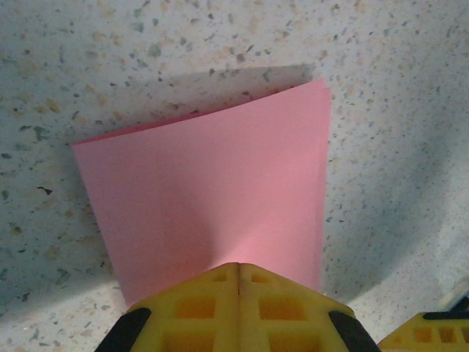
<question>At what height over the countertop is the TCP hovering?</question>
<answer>2.3 centimetres</answer>
